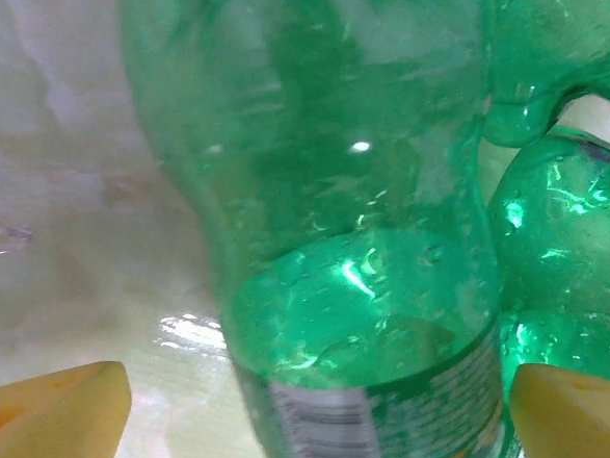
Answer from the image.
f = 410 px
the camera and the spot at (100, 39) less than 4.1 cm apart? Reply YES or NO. NO
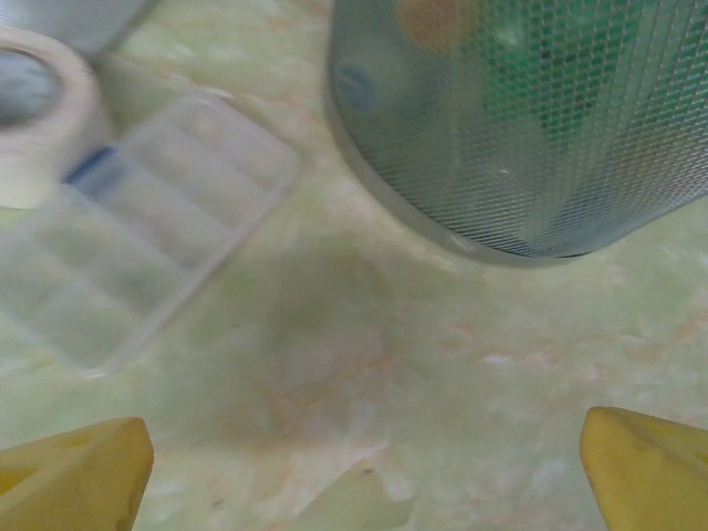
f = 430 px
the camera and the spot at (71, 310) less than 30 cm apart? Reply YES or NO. YES
